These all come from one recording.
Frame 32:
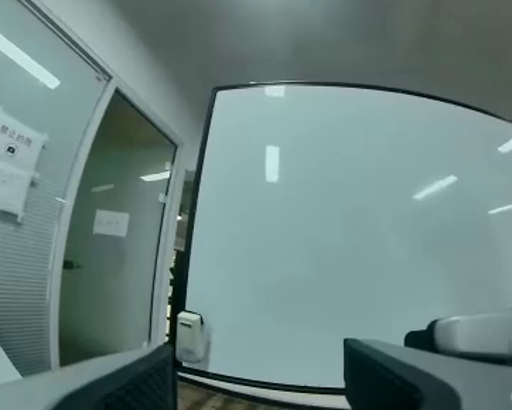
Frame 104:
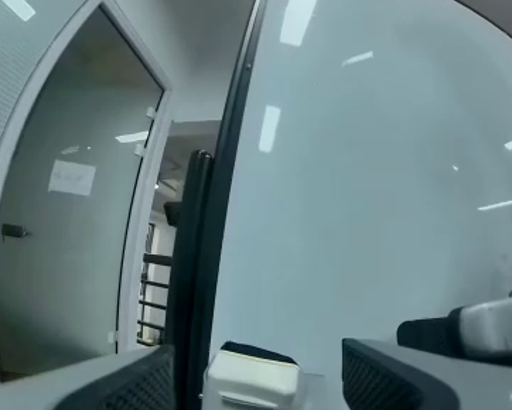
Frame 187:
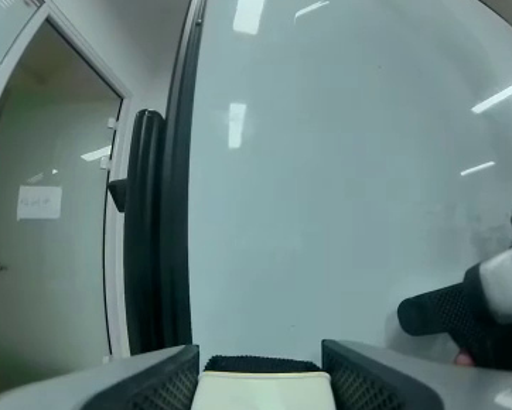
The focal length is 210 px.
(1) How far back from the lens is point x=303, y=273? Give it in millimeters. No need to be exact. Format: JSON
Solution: {"value_mm": 127}
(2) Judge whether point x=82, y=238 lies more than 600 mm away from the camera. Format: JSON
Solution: {"value": true}
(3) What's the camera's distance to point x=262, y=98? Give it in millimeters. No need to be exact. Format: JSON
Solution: {"value_mm": 155}
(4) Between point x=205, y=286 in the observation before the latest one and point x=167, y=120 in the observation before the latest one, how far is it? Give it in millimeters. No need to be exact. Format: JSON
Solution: {"value_mm": 1808}
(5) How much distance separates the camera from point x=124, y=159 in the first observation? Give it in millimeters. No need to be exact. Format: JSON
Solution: {"value_mm": 1540}
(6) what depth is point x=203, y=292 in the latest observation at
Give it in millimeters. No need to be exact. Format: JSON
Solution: {"value_mm": 120}
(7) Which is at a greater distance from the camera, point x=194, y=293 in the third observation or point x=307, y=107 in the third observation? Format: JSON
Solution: {"value": "point x=307, y=107 in the third observation"}
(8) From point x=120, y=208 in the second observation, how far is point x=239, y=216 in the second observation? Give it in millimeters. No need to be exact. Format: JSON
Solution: {"value_mm": 1509}
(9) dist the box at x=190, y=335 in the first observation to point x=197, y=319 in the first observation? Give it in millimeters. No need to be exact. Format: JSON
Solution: {"value_mm": 40}
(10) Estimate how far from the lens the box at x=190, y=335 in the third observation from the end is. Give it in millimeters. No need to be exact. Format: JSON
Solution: {"value_mm": 406}
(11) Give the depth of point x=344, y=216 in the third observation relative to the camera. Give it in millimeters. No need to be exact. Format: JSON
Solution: {"value_mm": 137}
